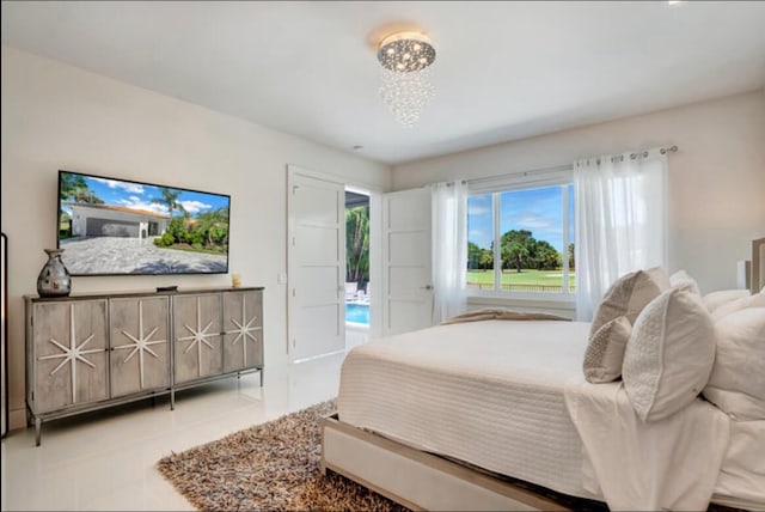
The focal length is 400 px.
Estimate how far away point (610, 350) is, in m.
1.480
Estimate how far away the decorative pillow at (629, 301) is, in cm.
161.6
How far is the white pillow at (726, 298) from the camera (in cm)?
223.7
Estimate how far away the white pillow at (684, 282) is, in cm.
226.6
